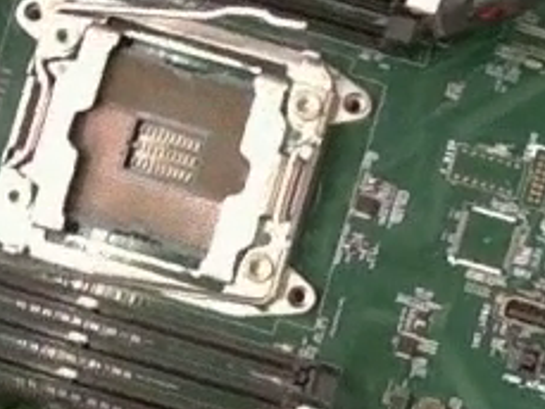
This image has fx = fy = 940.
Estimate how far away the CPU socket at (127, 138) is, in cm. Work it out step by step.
Real span ≈ 8.4 cm
Endpoints: (21, 108), (311, 192)
Apparent span = √((311 − 21)² + (192 − 108)²) = 302 px
Distance = focal length × real span ÷ apparent span = 940 × 8.4 ÷ 302 = 26.1 cm
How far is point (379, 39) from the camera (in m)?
0.26
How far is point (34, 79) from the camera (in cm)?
25.8
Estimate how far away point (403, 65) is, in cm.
26.3
